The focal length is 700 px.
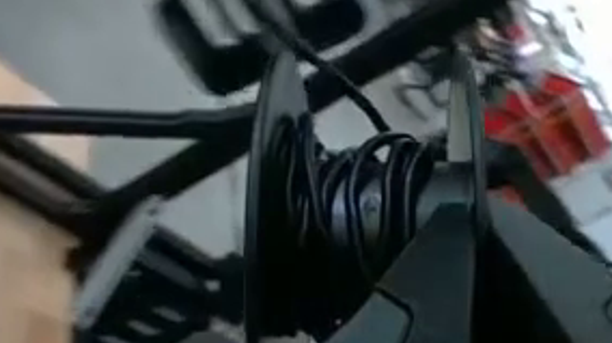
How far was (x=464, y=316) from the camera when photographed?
0.07 meters

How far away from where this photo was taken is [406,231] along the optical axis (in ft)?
0.38

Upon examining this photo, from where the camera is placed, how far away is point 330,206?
0.12 m

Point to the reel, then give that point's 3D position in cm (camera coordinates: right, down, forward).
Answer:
(354, 218), at (0.8, 0.8, 11.7)

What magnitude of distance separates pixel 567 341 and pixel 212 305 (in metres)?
0.92

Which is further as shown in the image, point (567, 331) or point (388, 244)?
point (388, 244)

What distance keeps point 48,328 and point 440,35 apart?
18.75 inches

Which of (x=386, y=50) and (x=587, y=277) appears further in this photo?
(x=386, y=50)

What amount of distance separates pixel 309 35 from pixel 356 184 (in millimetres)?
112

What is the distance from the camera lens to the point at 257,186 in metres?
0.11

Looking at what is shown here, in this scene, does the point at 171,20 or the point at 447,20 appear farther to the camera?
the point at 447,20

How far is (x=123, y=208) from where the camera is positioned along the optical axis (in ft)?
2.71

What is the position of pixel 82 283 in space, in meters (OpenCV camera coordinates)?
(-0.232, 0.117, 0.793)

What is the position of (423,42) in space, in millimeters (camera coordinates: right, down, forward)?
(119, -130, 688)

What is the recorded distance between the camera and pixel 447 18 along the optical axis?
2.214ft

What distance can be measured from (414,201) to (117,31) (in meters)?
3.04

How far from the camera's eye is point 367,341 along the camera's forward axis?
6.4 centimetres

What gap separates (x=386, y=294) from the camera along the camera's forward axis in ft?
0.24
